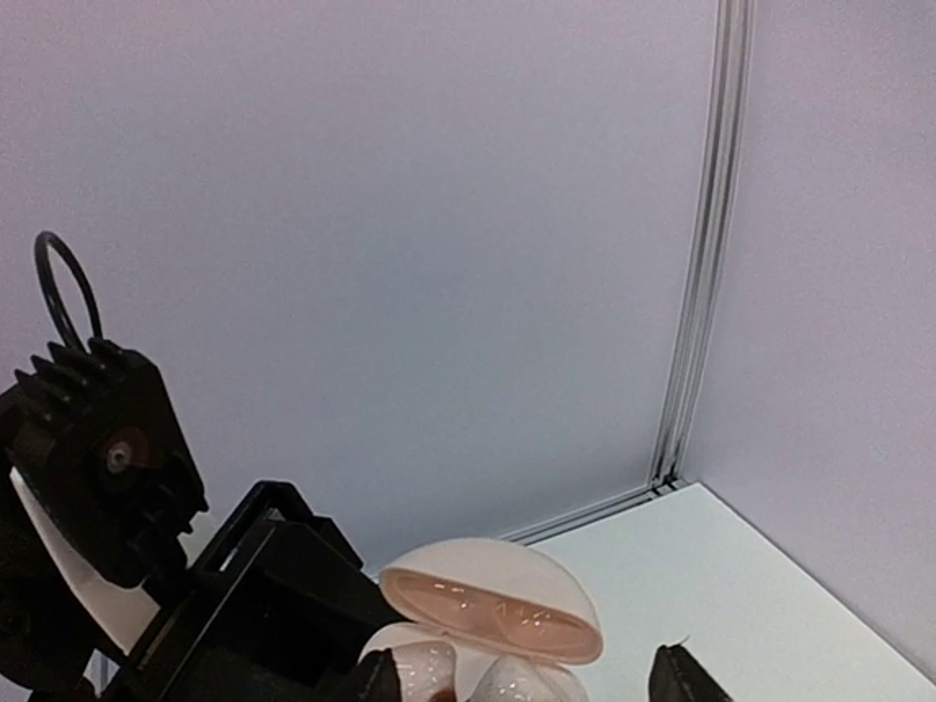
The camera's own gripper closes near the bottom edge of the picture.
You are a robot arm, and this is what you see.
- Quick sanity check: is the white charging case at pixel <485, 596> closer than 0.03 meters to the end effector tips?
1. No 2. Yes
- 2.
